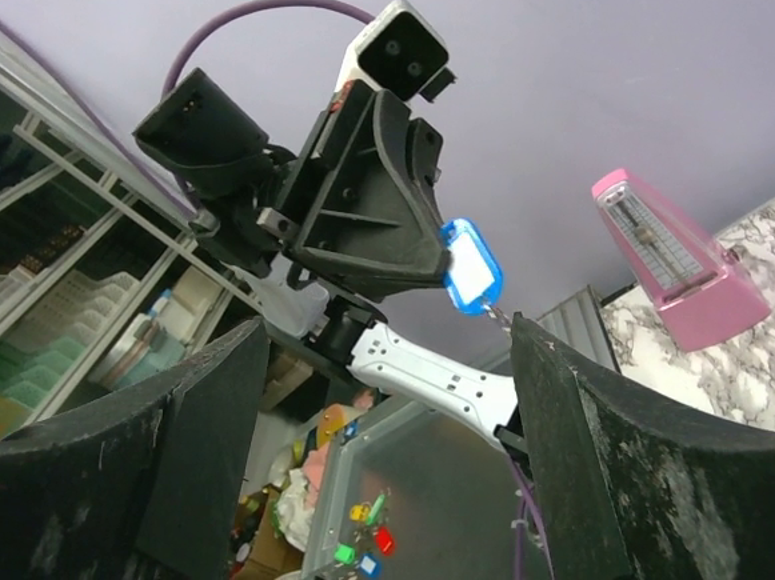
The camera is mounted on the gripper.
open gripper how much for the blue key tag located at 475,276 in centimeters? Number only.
2.1
